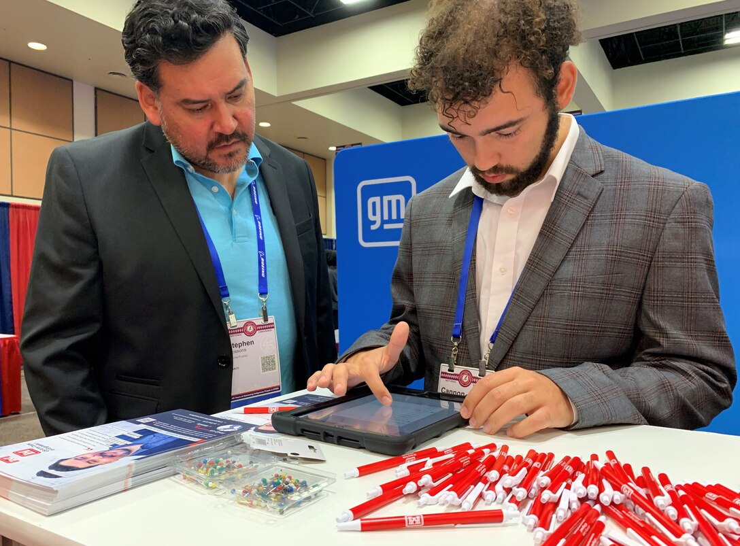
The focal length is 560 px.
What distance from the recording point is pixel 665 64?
797cm

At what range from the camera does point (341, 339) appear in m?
2.42

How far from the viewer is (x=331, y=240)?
11.5m

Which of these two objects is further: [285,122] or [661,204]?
[285,122]

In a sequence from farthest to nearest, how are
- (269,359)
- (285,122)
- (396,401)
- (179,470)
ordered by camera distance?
(285,122) > (269,359) > (396,401) > (179,470)

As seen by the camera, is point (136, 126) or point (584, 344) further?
point (136, 126)

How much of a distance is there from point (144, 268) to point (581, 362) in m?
1.08

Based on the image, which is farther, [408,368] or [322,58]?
[322,58]

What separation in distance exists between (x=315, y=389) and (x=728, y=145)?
4.69ft

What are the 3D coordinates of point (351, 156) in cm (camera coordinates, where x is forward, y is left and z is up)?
(233, 8, 49)

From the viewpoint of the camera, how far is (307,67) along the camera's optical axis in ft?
23.9

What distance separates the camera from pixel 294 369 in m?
1.69

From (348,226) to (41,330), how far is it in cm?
128

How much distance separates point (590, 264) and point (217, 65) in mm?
1053

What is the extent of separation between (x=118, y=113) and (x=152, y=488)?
8.22m

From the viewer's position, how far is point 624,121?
1800 millimetres

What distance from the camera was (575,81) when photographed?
1199mm

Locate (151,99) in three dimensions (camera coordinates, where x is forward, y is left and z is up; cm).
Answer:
(159, 63, 50)

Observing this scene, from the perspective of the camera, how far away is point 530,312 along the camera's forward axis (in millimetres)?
1143

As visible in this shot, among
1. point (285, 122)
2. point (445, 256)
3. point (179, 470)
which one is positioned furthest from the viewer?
point (285, 122)

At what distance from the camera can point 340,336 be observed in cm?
242

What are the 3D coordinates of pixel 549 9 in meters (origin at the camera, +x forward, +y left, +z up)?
(1.15, -0.37, 0.54)

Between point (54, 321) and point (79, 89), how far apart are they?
725cm
